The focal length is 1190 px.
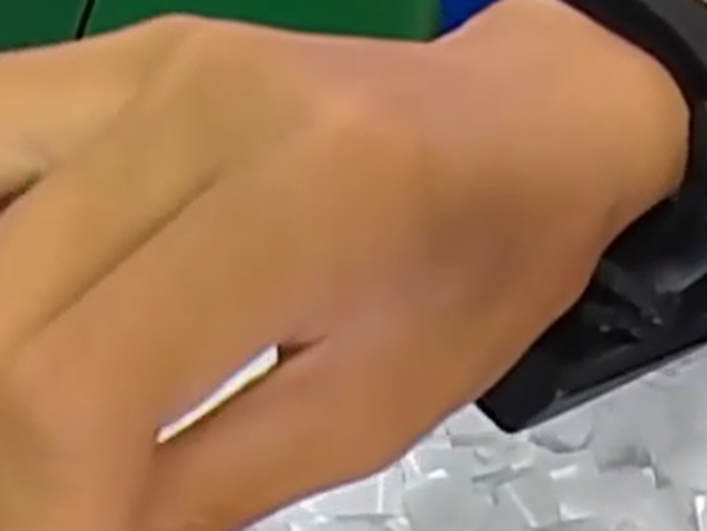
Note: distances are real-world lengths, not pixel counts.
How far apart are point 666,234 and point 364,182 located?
109 mm

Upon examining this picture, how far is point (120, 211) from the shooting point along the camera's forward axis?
0.153 metres

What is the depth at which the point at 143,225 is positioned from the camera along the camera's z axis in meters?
0.152

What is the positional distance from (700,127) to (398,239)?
0.097m

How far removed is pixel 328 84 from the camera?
158 millimetres

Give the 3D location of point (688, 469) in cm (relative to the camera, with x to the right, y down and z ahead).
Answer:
(10.0, 6.0, 35.6)

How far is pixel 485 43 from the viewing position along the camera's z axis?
21.2 cm

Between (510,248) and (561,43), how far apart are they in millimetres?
58

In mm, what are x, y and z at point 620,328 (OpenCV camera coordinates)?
(55, 13, 243)

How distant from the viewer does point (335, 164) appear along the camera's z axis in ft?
0.481

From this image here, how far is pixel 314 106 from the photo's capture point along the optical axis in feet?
0.495

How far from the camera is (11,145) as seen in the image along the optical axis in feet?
0.537

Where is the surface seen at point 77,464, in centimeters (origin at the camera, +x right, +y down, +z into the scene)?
(-3.1, 2.2, 13.6)

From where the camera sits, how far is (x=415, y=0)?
602 mm

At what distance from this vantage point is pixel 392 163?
0.152m

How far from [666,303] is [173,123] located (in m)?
0.121
